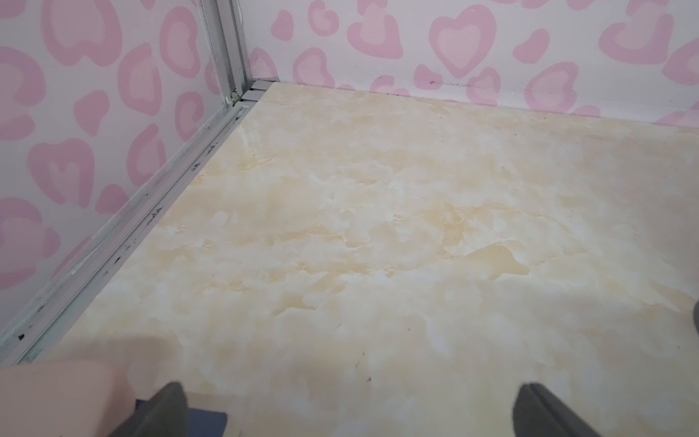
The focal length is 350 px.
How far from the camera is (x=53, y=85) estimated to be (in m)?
0.27

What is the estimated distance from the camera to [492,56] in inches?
15.72

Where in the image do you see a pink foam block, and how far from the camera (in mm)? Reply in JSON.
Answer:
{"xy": [29, 431], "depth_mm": 142}

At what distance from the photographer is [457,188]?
30.4 cm

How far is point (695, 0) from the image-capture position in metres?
0.33

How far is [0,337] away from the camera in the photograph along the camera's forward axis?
26.2 cm

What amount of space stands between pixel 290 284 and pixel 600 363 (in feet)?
0.63

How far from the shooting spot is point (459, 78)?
0.42m

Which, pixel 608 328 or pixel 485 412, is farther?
pixel 608 328

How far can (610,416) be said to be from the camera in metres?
0.18

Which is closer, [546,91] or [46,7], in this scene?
[46,7]

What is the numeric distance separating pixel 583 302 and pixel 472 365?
0.300 ft

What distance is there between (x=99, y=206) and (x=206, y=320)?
0.20 metres

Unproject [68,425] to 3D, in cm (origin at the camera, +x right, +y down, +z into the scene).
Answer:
(-11.4, 7.8, 14.3)

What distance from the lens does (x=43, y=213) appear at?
0.921 feet

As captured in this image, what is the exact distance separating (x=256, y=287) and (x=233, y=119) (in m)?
0.25

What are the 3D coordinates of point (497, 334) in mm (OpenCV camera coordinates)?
(91, 66, 214)

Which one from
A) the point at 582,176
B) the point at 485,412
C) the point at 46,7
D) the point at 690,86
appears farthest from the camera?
the point at 690,86
